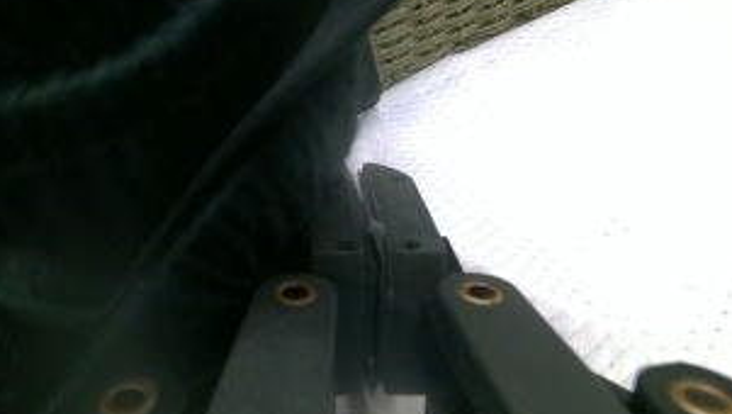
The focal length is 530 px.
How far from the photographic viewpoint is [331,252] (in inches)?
3.13

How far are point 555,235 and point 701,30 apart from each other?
0.17m

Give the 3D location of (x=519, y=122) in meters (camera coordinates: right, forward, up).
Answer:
(0.078, 0.281, 0.044)

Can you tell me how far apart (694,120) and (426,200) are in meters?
0.13

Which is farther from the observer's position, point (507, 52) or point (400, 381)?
point (507, 52)

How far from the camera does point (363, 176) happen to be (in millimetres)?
111

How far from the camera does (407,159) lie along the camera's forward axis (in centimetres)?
27.9

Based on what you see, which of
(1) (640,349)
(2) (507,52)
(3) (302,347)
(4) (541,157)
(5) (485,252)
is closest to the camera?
(3) (302,347)

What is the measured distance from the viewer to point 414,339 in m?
0.08

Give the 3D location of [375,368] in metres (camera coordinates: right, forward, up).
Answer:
(0.001, 0.086, -0.026)

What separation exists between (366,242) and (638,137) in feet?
0.72

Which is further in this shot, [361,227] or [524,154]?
[524,154]

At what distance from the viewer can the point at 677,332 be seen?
0.657ft

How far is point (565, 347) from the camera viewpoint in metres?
0.06

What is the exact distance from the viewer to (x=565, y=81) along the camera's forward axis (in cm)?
29.5

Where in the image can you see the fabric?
[159,188]

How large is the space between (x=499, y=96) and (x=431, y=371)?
0.24 m

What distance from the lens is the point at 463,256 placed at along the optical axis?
23.5 centimetres
